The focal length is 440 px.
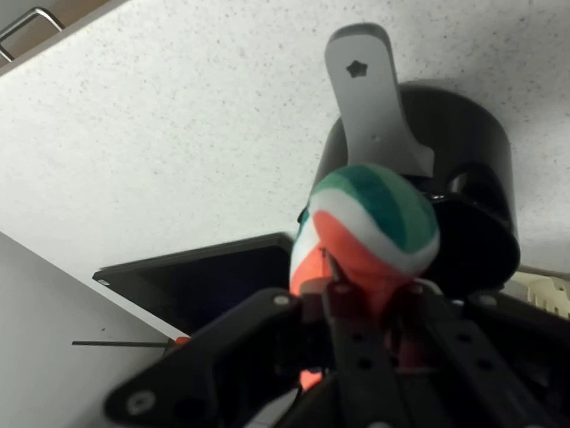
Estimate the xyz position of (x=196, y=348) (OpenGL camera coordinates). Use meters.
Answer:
(-0.020, -0.031, -0.100)

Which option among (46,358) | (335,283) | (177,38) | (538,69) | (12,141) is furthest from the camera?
(46,358)

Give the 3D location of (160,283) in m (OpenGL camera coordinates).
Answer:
(-0.167, -0.093, -0.575)

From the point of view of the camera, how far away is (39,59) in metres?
0.306

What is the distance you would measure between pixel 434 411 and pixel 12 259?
0.743 m

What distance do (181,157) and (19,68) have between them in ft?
0.437

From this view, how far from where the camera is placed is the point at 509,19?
203 mm

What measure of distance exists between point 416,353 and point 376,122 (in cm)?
9.9

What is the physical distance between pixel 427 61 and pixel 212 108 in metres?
0.143

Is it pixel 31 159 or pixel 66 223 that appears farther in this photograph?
pixel 66 223

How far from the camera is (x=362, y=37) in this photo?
0.149 metres

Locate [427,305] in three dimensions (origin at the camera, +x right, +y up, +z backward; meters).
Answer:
(0.038, -0.024, -0.118)

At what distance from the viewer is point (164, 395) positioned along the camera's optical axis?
0.282 feet

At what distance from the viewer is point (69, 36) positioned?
281 millimetres

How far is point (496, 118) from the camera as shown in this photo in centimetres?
24.9

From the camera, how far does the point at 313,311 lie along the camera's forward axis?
0.125 meters

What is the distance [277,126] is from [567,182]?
7.30 inches

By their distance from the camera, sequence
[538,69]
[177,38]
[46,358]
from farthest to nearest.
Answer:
[46,358] > [177,38] > [538,69]

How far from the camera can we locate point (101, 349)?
79.8cm

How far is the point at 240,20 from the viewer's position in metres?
0.239

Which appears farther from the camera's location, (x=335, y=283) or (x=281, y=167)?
(x=281, y=167)

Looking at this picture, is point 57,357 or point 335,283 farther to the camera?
point 57,357

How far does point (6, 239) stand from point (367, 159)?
0.666 metres
